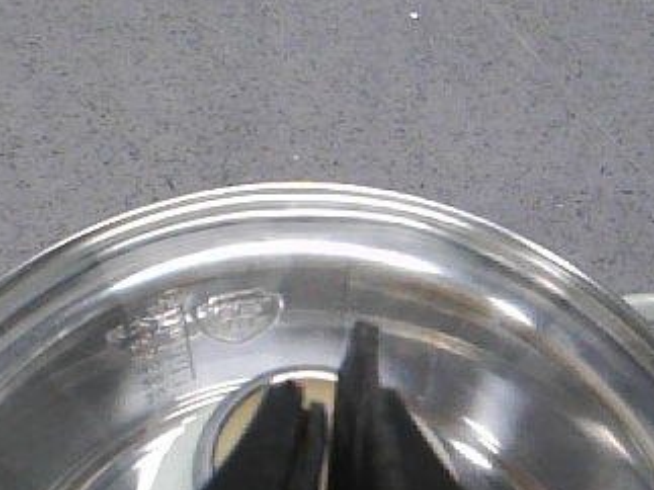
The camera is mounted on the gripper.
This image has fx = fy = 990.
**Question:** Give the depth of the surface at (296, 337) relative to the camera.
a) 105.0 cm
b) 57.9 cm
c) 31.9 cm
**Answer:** c

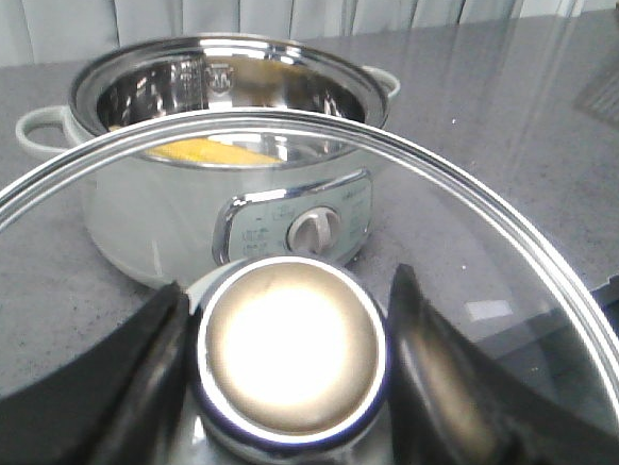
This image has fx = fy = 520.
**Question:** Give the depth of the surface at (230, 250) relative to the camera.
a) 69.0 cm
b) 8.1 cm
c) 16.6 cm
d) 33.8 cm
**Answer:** d

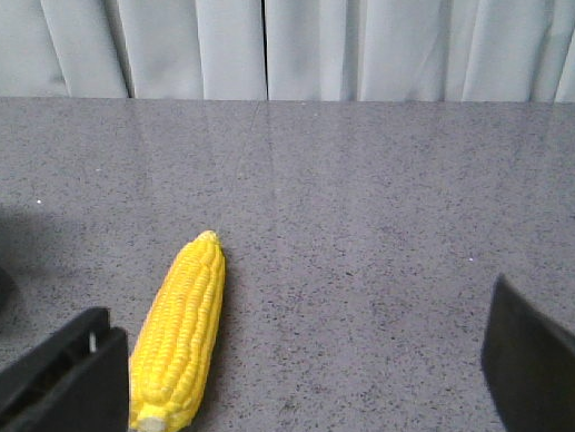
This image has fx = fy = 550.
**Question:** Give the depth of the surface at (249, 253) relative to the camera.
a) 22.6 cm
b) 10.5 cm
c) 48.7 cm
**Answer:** c

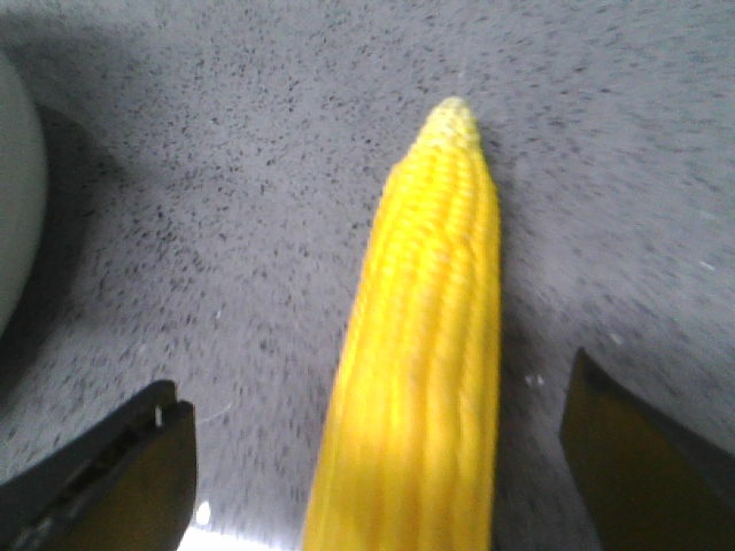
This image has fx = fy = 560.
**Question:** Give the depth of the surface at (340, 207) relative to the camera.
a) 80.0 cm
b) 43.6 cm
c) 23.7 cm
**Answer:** c

